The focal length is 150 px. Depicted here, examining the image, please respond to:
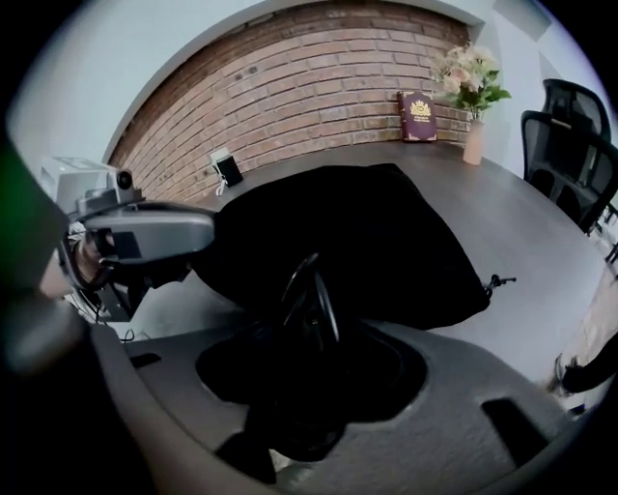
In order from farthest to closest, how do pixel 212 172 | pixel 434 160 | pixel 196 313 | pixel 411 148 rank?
1. pixel 212 172
2. pixel 411 148
3. pixel 434 160
4. pixel 196 313

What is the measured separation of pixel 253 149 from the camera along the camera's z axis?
62.0cm

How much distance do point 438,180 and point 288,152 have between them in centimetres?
62.9

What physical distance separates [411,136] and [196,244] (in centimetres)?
77.0

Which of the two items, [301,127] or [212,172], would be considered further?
[212,172]

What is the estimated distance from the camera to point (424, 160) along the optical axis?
31.1cm

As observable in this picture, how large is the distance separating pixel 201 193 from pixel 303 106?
783 mm

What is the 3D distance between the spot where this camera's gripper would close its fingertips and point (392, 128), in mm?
799

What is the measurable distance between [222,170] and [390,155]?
0.624m

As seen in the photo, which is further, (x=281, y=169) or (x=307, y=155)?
(x=307, y=155)

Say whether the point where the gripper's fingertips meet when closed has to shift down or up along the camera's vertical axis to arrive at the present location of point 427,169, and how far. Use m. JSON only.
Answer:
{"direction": "up", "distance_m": 0.223}

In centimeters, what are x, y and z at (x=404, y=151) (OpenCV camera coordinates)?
(32.0, -31.1, 39.7)

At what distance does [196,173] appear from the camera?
0.693 meters

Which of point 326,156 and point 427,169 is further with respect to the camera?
point 326,156

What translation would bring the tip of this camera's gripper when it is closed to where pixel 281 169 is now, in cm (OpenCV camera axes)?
(-10.3, -33.4, 41.4)

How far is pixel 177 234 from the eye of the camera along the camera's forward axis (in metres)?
0.074

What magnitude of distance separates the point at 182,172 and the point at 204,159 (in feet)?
0.710

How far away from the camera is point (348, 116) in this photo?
505mm

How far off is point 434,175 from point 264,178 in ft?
1.675

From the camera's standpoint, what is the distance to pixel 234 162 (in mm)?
530

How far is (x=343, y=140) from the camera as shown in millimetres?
579

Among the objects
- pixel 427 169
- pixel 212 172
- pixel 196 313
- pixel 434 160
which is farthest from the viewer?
pixel 212 172

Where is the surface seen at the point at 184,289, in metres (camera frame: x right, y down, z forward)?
(-0.190, 0.071, 0.175)

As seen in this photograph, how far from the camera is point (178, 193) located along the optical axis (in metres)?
0.779

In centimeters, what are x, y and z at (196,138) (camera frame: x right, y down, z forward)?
(-60.4, -55.3, 55.7)

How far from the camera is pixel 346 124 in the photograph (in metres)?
0.528

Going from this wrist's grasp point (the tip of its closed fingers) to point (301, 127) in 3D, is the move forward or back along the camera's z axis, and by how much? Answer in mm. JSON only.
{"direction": "forward", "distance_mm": 443}
